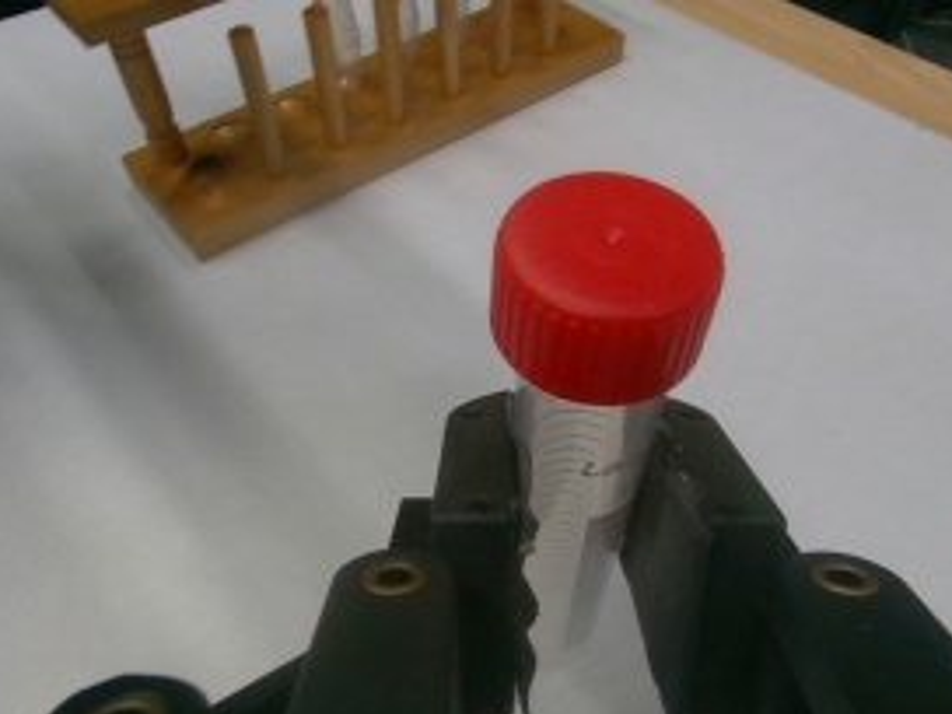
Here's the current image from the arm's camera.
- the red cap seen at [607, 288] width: 19 mm
